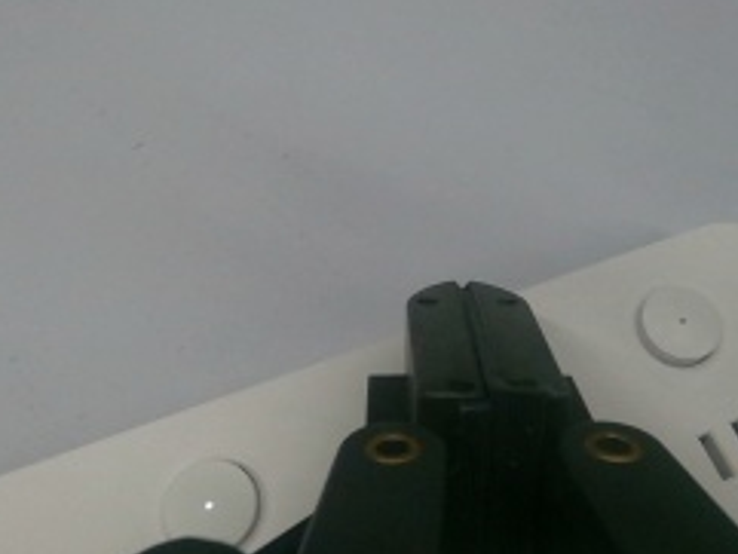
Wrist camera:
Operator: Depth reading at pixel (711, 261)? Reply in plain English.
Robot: The depth of pixel (711, 261) is 121mm.
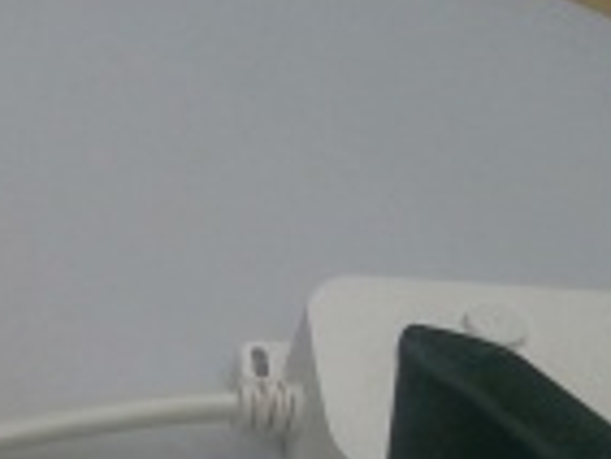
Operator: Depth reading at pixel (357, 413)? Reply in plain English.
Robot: The depth of pixel (357, 413) is 209mm.
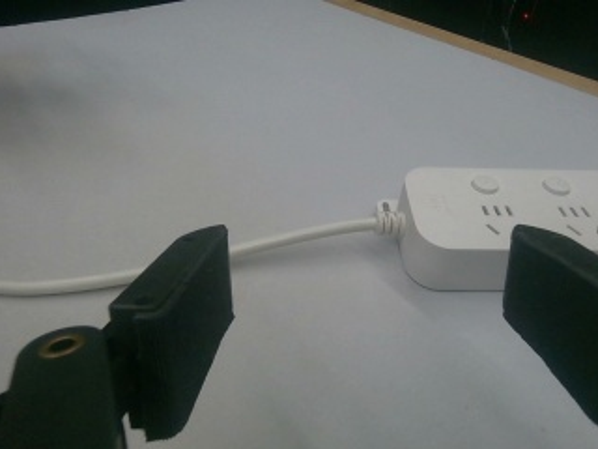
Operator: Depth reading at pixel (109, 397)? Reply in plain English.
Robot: The depth of pixel (109, 397) is 53mm.
